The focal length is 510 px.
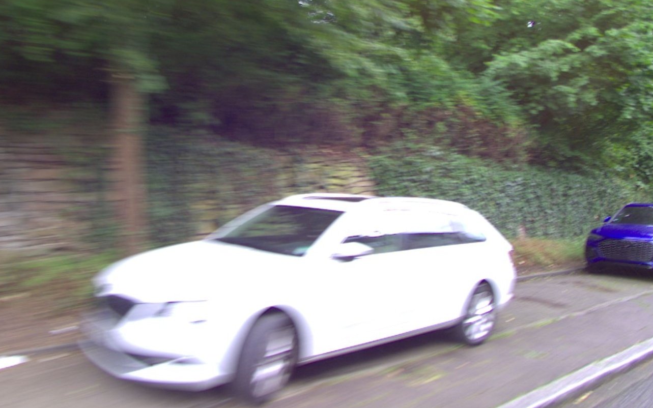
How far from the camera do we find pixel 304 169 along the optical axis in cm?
844

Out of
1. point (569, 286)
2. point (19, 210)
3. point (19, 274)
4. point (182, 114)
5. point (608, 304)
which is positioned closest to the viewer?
point (19, 274)

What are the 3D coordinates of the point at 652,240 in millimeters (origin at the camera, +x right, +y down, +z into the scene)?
(6619, 741, 11112)

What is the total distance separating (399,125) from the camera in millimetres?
11199

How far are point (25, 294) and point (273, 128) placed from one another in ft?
17.6

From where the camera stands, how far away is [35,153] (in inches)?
221

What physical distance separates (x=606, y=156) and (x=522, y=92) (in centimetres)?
783

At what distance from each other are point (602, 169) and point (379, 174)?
11.9 metres

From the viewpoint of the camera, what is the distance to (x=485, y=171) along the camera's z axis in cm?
1213

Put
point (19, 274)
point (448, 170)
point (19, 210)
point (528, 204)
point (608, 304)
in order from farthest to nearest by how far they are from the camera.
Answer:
point (528, 204) → point (448, 170) → point (608, 304) → point (19, 210) → point (19, 274)

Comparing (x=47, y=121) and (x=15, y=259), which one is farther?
(x=47, y=121)

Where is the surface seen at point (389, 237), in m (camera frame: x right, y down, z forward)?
(0.60, 0.32, 5.05)

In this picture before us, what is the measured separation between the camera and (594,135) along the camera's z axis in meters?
17.0

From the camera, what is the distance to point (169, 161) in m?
6.84

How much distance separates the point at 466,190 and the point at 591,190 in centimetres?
740

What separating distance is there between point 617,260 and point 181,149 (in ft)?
31.3

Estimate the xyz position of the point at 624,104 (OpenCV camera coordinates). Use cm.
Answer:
(819, -266, 1501)

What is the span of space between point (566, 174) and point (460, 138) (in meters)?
5.67

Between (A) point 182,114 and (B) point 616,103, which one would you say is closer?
(A) point 182,114

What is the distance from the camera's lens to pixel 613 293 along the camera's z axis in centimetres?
916

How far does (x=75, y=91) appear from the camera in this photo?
22.6 feet

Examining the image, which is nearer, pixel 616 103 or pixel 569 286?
pixel 569 286

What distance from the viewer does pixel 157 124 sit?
6758 mm
